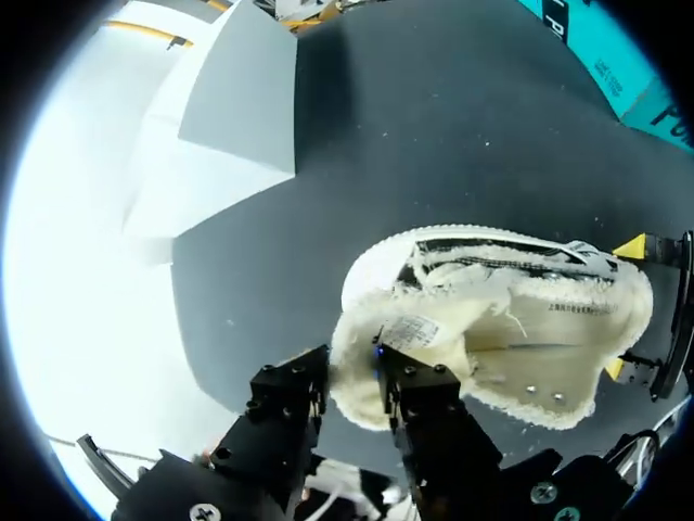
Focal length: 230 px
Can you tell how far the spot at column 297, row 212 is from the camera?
23.5 cm.
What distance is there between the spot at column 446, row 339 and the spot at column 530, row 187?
14.5 cm.
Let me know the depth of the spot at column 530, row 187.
13.8 cm.
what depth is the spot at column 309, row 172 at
22.6 cm.
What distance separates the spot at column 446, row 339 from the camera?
10.5 cm.
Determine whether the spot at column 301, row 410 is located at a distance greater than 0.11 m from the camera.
No.
